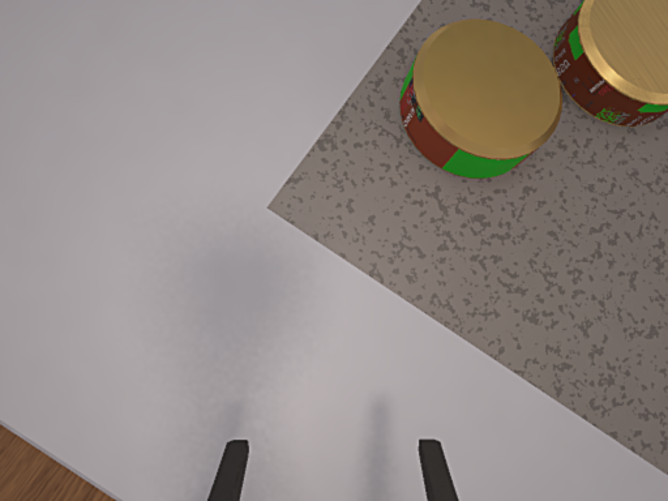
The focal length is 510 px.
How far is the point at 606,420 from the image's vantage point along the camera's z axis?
0.881 ft

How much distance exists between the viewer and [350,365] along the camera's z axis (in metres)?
0.257

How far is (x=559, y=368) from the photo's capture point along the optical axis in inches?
10.71

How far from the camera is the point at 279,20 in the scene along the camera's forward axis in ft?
0.990

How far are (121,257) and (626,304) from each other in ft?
0.904

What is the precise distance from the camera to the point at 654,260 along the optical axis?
0.297m

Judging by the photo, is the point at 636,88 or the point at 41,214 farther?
the point at 636,88

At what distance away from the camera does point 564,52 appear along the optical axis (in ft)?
1.007

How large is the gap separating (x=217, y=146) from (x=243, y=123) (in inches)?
0.80

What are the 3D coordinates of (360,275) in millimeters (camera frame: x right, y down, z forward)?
(14, 14, 269)

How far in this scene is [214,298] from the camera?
0.255 metres

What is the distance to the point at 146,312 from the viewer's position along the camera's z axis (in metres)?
0.249

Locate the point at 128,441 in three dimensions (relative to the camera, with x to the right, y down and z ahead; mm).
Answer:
(-94, 88, 233)

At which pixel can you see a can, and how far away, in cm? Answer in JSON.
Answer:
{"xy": [479, 98], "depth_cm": 26.6}

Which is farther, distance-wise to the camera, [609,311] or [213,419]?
[609,311]

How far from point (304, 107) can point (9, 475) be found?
820mm

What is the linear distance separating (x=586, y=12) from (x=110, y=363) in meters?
0.321
